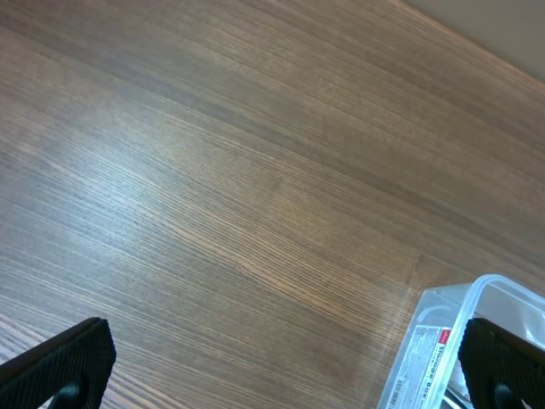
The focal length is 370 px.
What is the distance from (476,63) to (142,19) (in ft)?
1.28

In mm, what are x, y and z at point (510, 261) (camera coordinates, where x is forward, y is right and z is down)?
(387, 260, 63)

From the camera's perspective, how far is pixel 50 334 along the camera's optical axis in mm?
317

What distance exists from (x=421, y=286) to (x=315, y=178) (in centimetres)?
15.5

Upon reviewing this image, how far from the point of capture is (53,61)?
1.216 feet

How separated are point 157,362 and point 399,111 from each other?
354mm

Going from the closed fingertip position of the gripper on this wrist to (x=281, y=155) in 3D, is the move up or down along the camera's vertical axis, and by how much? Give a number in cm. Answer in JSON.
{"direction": "up", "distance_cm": 8.5}

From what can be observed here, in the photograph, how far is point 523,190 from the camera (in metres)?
0.41

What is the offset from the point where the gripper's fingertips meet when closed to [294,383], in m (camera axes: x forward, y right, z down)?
(0.237, 0.017, 0.128)

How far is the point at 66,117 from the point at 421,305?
1.274 feet

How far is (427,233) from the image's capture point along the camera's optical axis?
1.253ft

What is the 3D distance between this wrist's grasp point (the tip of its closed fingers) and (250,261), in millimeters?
259

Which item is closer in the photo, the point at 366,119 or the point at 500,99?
the point at 366,119

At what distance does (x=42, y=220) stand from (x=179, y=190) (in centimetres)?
12.2

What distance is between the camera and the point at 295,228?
0.36m

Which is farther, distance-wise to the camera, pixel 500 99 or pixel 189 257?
pixel 500 99

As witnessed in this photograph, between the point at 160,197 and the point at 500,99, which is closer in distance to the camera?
the point at 160,197

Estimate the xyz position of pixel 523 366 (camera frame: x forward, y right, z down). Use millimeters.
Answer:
(69, 49, 32)

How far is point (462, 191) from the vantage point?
399 millimetres

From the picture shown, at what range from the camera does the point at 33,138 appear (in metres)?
0.35

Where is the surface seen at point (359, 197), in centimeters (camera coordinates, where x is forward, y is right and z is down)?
(38.1, 9.1, -0.8)

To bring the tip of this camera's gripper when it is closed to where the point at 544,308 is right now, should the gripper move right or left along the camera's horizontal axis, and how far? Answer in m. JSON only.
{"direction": "right", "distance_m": 0.210}

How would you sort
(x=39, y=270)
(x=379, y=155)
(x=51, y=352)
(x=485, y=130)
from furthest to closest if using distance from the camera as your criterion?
(x=485, y=130) → (x=379, y=155) → (x=39, y=270) → (x=51, y=352)

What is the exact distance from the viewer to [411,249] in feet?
1.23

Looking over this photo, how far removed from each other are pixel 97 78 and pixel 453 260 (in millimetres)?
409

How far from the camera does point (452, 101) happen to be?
423mm

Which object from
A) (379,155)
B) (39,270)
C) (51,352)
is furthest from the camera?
(379,155)
